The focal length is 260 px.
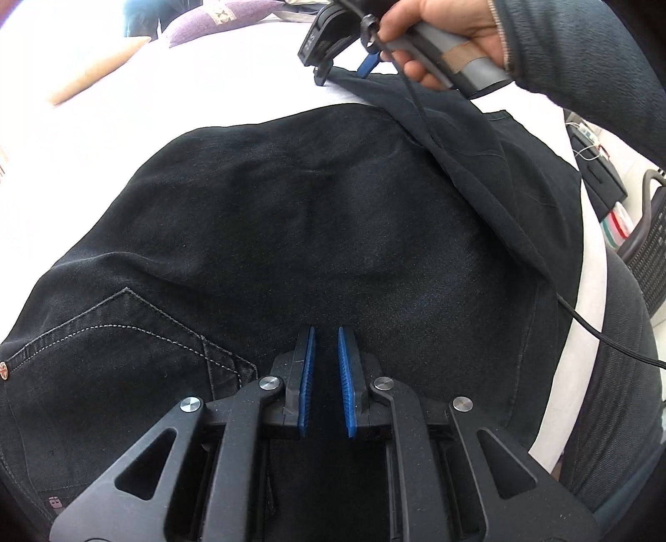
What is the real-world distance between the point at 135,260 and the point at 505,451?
18.1 centimetres

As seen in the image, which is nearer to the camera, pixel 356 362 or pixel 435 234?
pixel 356 362

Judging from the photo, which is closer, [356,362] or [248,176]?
[356,362]

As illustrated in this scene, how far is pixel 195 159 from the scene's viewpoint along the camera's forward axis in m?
0.15

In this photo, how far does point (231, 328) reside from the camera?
0.12 metres

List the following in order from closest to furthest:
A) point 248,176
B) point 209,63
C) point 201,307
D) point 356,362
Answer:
point 356,362 → point 201,307 → point 248,176 → point 209,63

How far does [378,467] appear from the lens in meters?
0.09

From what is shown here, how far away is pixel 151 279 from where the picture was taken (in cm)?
11.7

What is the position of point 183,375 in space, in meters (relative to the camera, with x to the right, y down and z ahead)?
(-0.069, 0.050, 0.104)

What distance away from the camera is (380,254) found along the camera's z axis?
13.4 cm

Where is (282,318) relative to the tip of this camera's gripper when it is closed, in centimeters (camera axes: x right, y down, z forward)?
(-2.2, -1.2, -0.6)

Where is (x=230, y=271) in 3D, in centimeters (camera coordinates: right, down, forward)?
(-5.0, 0.0, 12.7)

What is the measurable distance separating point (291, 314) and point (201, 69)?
1.667ft

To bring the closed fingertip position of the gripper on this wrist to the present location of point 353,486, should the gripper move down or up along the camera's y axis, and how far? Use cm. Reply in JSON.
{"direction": "down", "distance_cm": 6.3}

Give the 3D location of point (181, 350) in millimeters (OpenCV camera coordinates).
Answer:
(-71, 39, 108)

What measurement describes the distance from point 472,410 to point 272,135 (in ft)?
0.65

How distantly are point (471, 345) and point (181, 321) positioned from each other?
0.15 metres

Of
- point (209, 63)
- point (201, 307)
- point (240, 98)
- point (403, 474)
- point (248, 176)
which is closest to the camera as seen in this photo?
point (403, 474)

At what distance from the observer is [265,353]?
117 millimetres

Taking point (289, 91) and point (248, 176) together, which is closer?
point (248, 176)

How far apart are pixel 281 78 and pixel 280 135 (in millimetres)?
227

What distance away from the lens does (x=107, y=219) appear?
4.97 inches

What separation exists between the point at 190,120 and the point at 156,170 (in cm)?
15.0

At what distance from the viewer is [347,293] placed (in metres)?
0.13

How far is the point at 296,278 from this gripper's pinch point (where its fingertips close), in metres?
0.04

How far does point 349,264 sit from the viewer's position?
0.13 metres

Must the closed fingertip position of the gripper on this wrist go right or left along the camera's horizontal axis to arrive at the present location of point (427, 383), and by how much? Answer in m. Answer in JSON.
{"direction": "right", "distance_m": 0.049}
